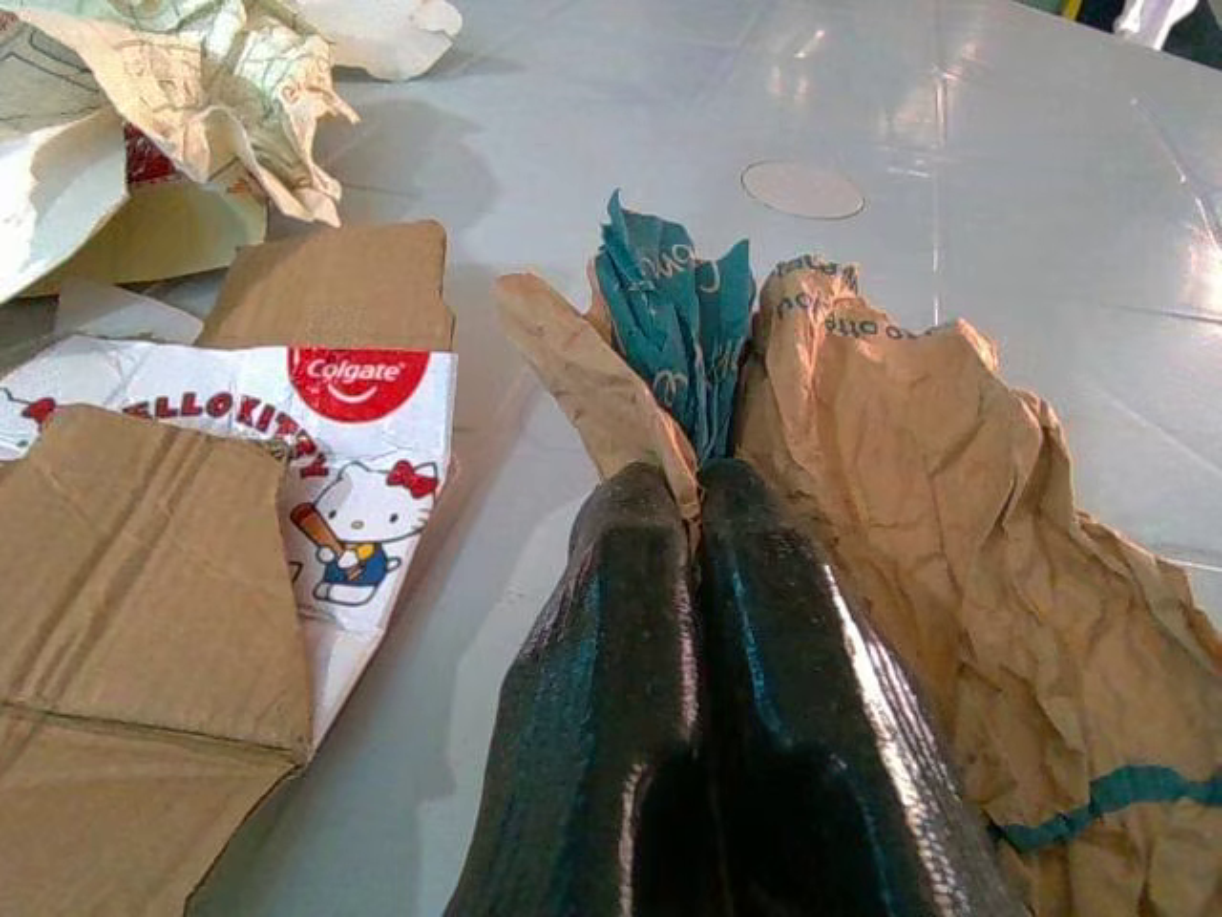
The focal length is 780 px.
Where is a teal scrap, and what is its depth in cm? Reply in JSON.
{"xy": [680, 306], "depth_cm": 11.3}
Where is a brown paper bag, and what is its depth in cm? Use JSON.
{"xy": [1058, 644], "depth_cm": 8.5}
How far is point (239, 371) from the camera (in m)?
0.17
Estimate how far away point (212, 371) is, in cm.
17.0
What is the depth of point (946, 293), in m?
0.26
